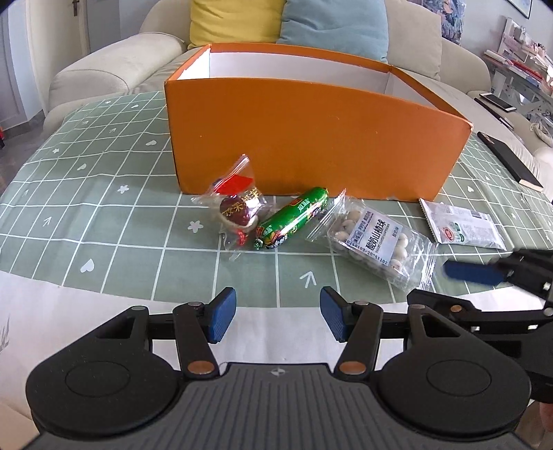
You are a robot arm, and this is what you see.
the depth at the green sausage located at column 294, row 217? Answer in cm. The depth is 21.1 centimeters.
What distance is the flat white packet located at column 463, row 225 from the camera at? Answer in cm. 24.5 centimeters or so.
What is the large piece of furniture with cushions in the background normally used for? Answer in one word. Sitting
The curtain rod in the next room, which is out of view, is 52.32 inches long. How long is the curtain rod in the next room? The curtain rod in the next room is 52.32 inches long.
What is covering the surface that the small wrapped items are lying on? A green and white checked tablecloth
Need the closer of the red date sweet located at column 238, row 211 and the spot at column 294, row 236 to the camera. The red date sweet located at column 238, row 211.
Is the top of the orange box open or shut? The top of the orange box is open.
